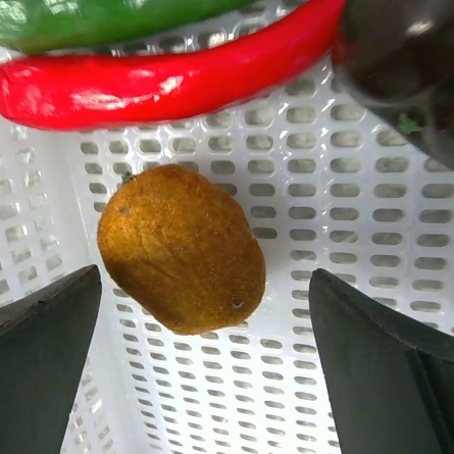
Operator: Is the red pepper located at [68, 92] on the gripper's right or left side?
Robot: left
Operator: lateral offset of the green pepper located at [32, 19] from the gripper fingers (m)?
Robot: 0.054 metres left
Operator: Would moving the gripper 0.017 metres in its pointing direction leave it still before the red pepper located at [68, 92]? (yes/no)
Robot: yes
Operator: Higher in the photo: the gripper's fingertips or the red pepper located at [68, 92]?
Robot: the red pepper located at [68, 92]
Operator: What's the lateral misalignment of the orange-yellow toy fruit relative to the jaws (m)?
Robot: 0.006 metres left
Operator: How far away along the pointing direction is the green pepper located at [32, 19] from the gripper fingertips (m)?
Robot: 0.051 metres
